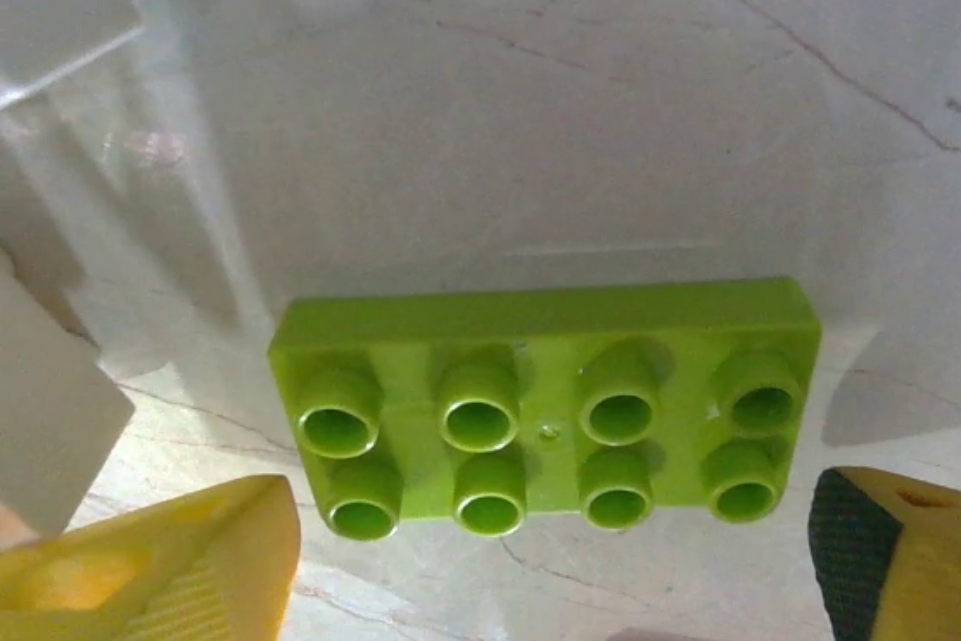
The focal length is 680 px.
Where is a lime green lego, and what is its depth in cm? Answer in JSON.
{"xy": [545, 415], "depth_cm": 8.3}
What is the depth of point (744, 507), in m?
0.09
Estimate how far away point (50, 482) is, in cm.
7.3
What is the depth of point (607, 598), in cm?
12.1
